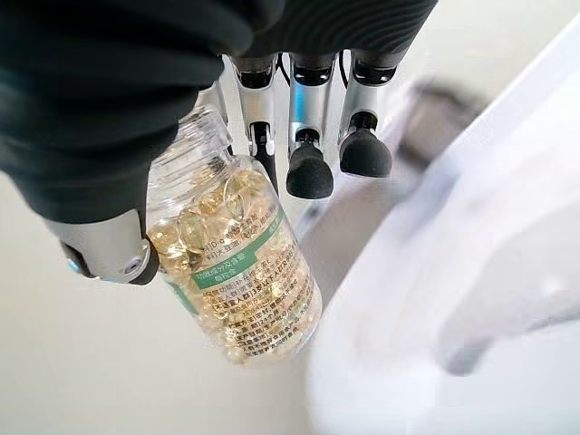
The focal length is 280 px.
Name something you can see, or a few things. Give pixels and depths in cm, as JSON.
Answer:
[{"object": "bottle", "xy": [237, 262], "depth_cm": 9.1}]

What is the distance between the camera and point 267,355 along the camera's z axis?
0.353ft

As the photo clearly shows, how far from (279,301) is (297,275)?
0.012m

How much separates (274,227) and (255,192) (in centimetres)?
1.4

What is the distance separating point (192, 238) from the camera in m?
0.089

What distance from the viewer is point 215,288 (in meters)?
0.093

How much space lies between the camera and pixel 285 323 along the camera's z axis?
0.348ft

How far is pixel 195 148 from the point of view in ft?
0.287

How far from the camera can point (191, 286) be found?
0.094 meters

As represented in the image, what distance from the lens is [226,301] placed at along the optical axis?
9.6 centimetres

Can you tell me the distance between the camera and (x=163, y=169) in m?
0.085

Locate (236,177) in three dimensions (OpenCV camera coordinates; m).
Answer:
(-0.016, -0.014, 0.094)

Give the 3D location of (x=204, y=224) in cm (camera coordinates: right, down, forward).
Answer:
(-2.5, 0.2, 8.9)
